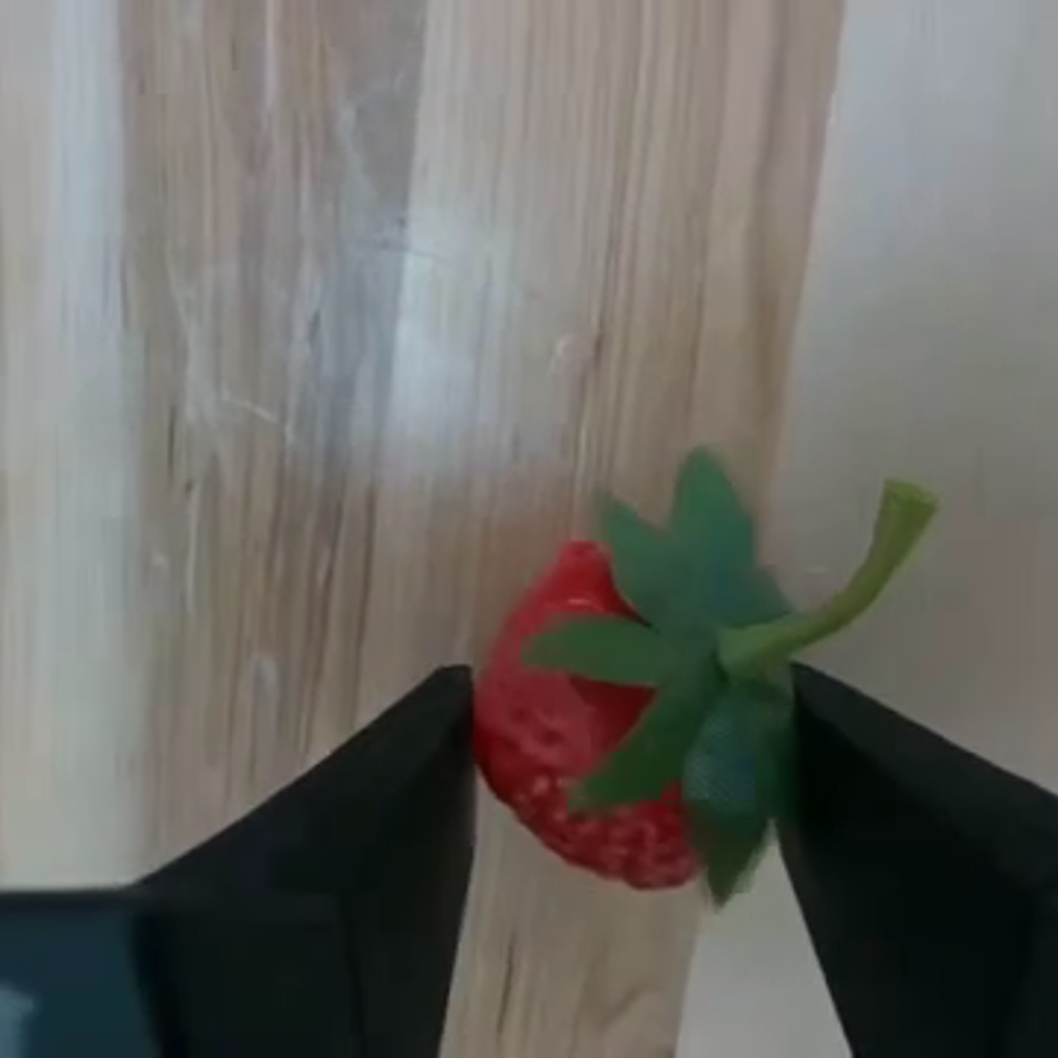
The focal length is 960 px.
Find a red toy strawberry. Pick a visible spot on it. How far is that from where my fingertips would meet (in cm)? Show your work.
Where the fingertips would meet: at (617, 705), depth: about 11.0 cm
Red toy strawberry: at (633, 692), depth: about 9.3 cm
Forward = object depth - fingertip depth = 9.3 - 11.0 = -1.7 cm
Right of the fingertips: about 0.0 cm
Down from the fingertips: about -0.4 cm
Straight-line distance = sqrt(forward^2 + right^2 + down^2) = sqrt((-1.7)^2 + 0.0^2 + (-0.4)^2) = 1.7 cm
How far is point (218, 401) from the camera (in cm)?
11.3
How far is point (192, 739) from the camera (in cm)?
12.1
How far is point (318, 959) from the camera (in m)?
0.053
